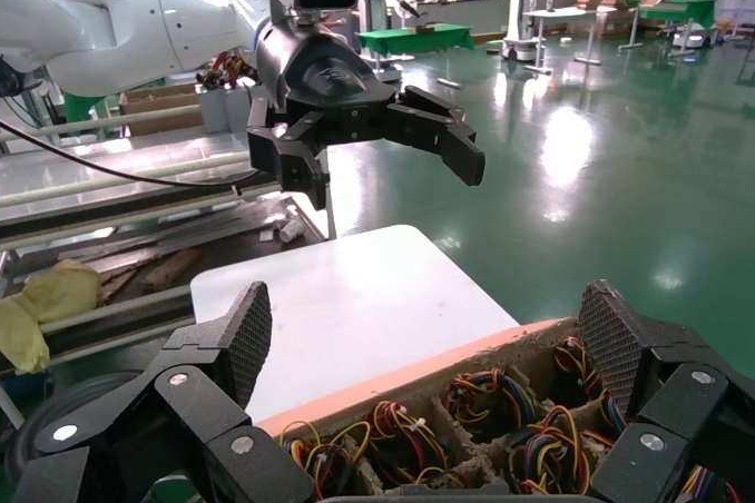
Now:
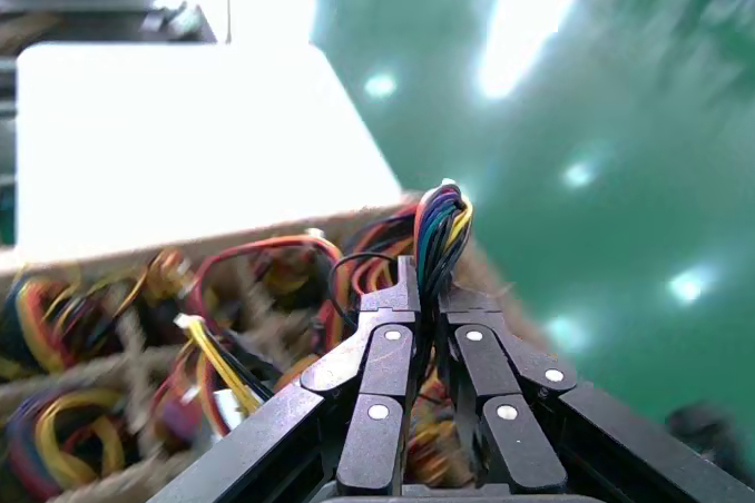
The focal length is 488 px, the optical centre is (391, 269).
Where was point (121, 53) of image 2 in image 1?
[262, 264]
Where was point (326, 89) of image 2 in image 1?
[429, 253]
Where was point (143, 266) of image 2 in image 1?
[363, 419]
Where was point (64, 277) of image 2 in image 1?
[309, 435]
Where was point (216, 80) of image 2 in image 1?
[339, 267]
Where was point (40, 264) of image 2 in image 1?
[291, 431]
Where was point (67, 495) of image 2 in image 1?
out of view
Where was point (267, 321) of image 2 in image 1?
[474, 449]
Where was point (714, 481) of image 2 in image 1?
on the gripper
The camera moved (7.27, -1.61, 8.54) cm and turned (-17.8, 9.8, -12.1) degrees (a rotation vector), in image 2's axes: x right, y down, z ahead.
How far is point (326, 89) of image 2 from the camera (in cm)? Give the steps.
Match in image 1: (429, 253)
Lens distortion: small
Corrected for the turn = (429, 253) rotated by (17.8, -9.8, 12.1) degrees = (365, 95)
Parallax in x = 365 - 326 = 39 px
Pixels from centre = 365 - 391 = -26 px
Depth = (focal length * move right - pixels from centre * move ahead) / parallax = (488 * 7.27 - (-26) * 8.54) / 39 = (3547.76 - (-222.04)) / 39 = 3769.8 / 39 = 96.7 cm
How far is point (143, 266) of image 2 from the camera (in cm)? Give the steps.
Match in image 1: (363, 419)
Lens distortion: small
Corrected for the turn = (363, 419) rotated by (17.8, -9.8, 12.1) degrees = (266, 248)
Parallax in x = 266 - 143 = 123 px
Pixels from centre = 266 - 391 = -125 px
Depth = (focal length * move right - pixels from centre * move ahead) / parallax = (488 * 7.27 - (-125) * 8.54) / 123 = (3547.76 - (-1067.5)) / 123 = 4615.26 / 123 = 37.5 cm
